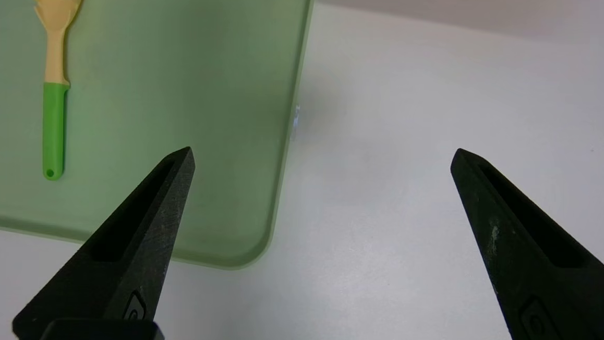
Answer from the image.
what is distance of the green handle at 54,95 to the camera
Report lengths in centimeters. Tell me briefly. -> That's 25.8 cm.
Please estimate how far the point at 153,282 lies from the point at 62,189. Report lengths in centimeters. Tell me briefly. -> Somewhere around 24.9 cm.
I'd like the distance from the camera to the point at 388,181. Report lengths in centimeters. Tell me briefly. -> About 28.1 cm from the camera.
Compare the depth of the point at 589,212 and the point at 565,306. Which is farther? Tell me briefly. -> The point at 589,212 is further.
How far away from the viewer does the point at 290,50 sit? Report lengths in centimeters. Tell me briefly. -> It's 27.6 cm away.
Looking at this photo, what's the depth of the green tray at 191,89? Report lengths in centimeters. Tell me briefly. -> Maybe 27.4 cm.
